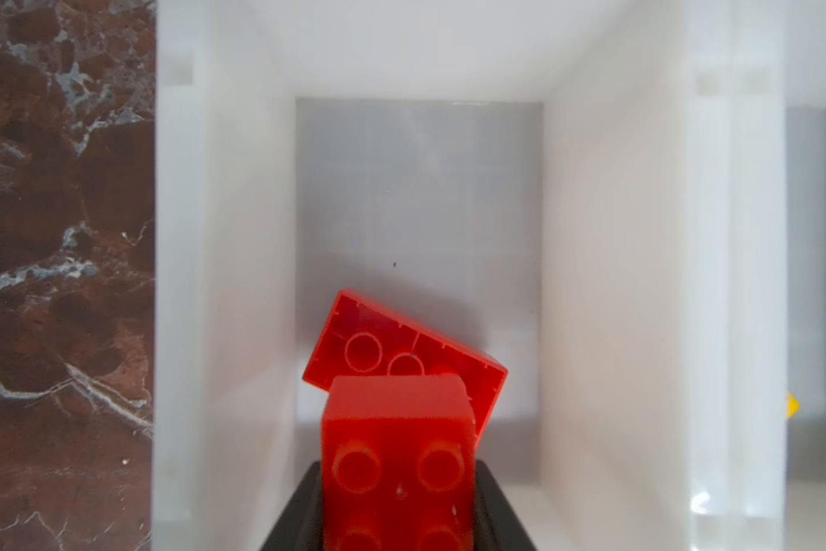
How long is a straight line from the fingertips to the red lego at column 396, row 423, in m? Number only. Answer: 0.027
